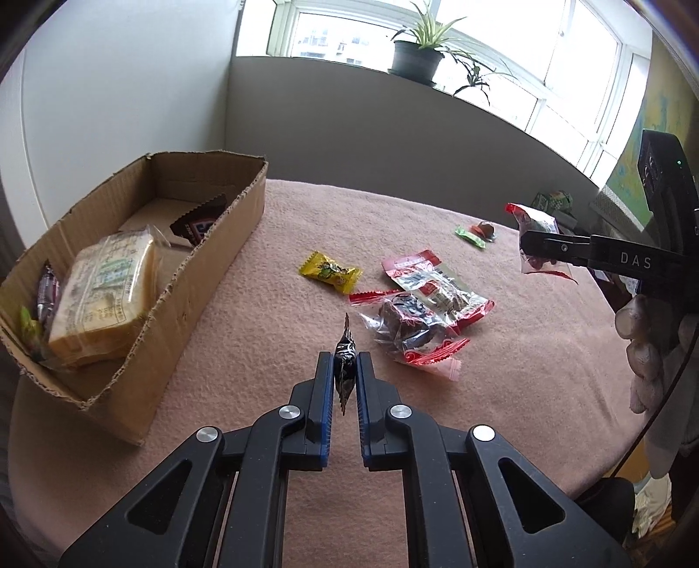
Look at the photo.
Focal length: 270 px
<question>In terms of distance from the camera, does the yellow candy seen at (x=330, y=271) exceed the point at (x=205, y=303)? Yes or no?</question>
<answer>yes</answer>
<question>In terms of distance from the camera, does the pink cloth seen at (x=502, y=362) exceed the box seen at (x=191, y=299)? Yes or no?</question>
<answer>yes</answer>
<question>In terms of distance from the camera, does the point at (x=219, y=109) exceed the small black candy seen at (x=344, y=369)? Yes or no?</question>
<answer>yes</answer>
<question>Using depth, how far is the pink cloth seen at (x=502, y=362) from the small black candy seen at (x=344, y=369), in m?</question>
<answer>0.167m</answer>
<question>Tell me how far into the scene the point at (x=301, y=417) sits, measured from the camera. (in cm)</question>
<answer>7.5cm</answer>
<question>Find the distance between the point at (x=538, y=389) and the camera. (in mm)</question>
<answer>185mm</answer>
